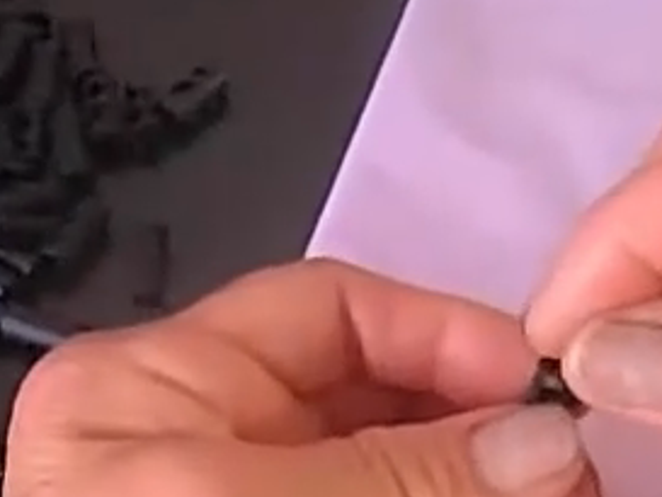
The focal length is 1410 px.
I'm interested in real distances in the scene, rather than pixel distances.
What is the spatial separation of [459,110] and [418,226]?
36mm

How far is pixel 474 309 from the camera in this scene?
0.802ft

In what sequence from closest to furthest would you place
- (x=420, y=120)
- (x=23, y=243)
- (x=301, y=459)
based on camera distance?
1. (x=301, y=459)
2. (x=23, y=243)
3. (x=420, y=120)

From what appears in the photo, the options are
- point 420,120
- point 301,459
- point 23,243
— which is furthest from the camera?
point 420,120

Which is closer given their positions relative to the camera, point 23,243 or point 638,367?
point 638,367

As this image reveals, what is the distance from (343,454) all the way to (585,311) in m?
0.04

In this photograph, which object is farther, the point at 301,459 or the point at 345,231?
the point at 345,231

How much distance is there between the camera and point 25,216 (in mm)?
314

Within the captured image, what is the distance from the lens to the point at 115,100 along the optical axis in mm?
339

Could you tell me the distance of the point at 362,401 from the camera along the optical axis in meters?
0.25

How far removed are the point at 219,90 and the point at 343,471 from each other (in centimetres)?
15.3

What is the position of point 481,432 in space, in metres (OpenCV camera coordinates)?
(0.024, 0.029, 0.227)

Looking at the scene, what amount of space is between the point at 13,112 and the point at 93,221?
0.121 ft

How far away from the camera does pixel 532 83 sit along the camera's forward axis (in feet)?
1.16

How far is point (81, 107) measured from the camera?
13.23 inches

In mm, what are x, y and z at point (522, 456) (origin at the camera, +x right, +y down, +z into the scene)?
(30, 33, 223)

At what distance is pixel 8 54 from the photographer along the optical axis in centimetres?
34.1

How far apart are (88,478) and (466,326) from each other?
7.2 cm

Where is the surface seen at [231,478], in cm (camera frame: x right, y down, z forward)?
(-1.4, 3.3, 20.3)

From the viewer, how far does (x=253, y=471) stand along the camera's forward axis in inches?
8.09

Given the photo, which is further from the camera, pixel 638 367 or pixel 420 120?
pixel 420 120

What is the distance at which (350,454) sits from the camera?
218 mm
